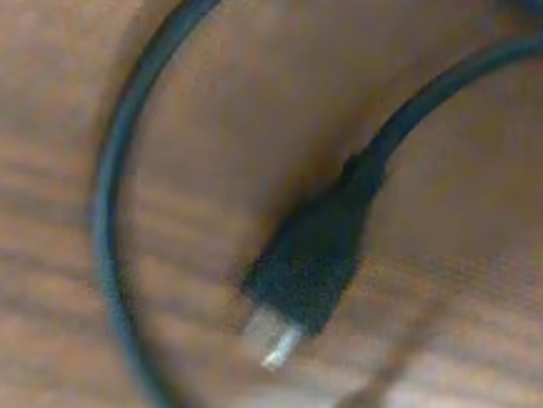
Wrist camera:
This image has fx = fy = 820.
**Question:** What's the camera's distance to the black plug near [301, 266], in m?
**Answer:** ~0.194 metres

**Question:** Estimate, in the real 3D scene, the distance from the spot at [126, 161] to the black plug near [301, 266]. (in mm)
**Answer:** ~48 millimetres

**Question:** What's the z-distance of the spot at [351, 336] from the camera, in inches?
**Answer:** ~8.4 inches

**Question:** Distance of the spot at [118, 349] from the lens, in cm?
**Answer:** ~18.7 centimetres

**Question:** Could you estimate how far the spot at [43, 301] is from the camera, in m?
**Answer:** ~0.177 metres

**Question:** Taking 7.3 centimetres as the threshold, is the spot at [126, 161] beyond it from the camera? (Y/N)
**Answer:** Y

